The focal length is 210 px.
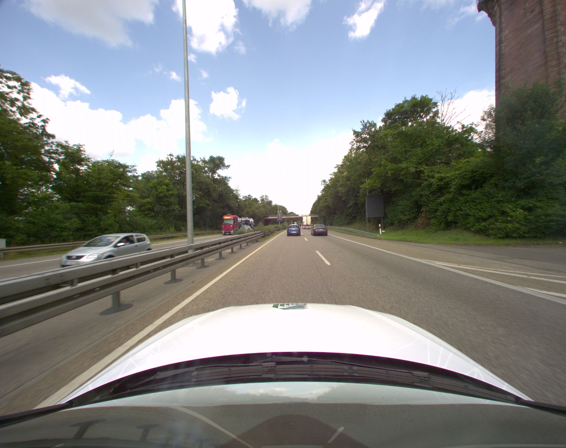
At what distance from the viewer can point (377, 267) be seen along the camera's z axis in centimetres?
729

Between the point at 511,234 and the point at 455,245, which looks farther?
the point at 455,245

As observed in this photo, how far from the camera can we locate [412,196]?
21201 millimetres

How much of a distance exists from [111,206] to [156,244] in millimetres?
16775

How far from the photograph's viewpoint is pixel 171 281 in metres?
6.37

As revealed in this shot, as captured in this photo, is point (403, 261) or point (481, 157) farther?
point (481, 157)

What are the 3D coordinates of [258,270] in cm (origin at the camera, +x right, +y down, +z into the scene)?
(-96, 161, 721)

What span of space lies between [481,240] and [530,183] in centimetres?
343

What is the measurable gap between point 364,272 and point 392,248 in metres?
7.32

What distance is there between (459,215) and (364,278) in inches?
491

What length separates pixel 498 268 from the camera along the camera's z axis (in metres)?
6.97

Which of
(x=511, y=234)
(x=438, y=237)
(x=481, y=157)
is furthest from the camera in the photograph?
(x=438, y=237)

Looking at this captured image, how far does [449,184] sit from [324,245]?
418 inches

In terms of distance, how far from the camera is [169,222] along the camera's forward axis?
34483mm

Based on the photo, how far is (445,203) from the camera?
1690cm

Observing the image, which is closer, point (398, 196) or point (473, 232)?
point (473, 232)

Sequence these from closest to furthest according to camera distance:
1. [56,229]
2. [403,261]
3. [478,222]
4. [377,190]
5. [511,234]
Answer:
[403,261] < [511,234] < [478,222] < [56,229] < [377,190]

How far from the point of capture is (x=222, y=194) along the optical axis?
163 ft

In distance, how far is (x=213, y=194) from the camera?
47787 mm

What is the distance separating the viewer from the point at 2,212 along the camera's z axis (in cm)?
1593

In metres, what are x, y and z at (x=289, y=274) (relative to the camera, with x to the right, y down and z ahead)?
(0.08, 1.60, 6.68)

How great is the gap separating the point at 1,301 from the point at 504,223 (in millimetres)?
17206

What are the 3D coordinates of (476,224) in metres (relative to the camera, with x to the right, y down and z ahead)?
(11.32, 0.09, 12.64)
